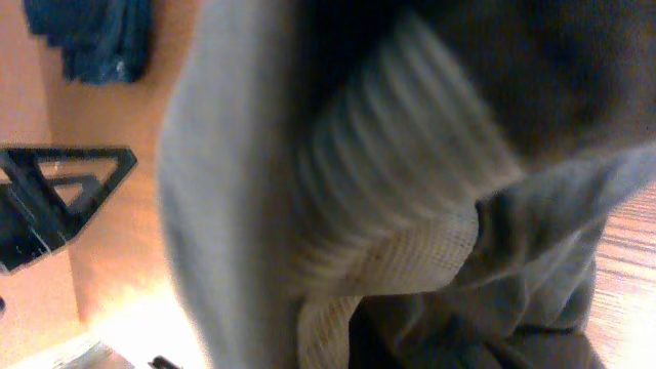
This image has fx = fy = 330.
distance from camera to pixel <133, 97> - 49.8 cm
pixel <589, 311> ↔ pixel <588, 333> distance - 1.6 cm
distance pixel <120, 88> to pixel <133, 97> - 4.3 cm
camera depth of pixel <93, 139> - 59.8 cm
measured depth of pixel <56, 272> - 75.3 cm
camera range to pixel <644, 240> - 19.8 cm
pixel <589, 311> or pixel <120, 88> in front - Pixel <589, 311>
